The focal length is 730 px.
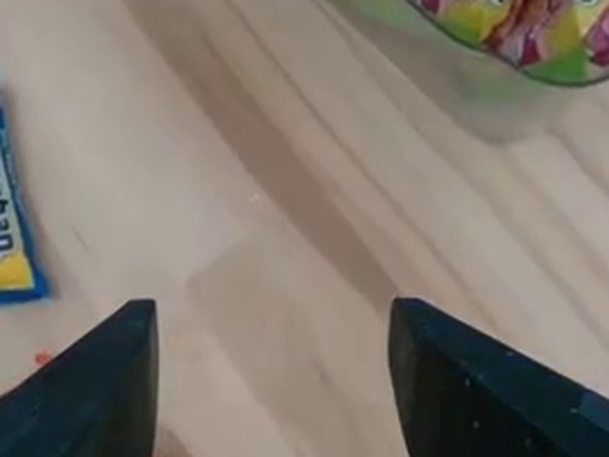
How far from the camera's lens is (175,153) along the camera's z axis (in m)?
0.403

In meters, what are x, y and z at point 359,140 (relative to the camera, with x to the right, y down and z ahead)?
(0.029, -0.049, 0.405)

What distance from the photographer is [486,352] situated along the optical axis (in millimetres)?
89

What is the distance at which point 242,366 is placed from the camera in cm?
38.0

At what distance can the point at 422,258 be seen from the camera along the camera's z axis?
391 mm

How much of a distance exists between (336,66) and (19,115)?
18.8cm

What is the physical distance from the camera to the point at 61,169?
15.83 inches

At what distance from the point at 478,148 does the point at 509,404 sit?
0.340 meters

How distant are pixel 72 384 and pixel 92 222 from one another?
336 mm

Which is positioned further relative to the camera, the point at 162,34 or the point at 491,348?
the point at 162,34

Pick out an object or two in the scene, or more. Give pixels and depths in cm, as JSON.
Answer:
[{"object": "pale wood-grain table", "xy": [242, 178], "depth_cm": 40.1}]

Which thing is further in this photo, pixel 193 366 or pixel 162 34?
pixel 162 34

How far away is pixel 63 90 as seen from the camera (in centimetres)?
41.2

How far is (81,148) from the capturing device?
1.327ft

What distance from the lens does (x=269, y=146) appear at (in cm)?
40.4

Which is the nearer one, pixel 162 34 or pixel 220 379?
pixel 220 379

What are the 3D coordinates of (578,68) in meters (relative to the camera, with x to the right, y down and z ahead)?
(0.110, -0.065, 0.307)

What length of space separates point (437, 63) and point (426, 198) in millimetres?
78
